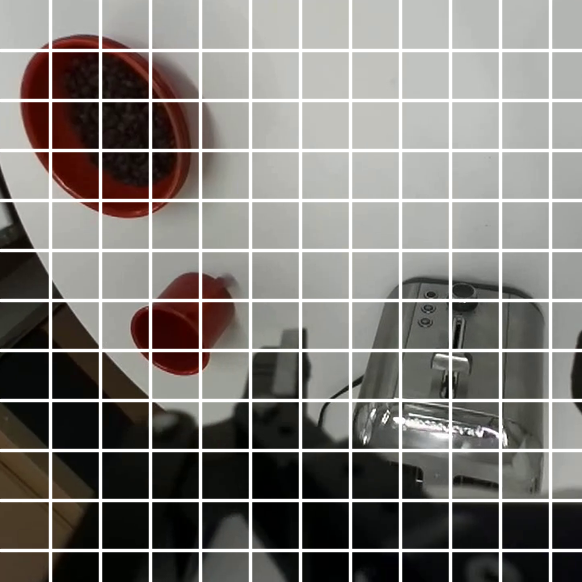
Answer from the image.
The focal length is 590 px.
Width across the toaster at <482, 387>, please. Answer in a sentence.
To fit around the toaster at <482, 387>, the fingers should spread 14.7 cm.

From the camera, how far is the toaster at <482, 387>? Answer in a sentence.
The range from the camera to the toaster at <482, 387> is 46.4 cm.

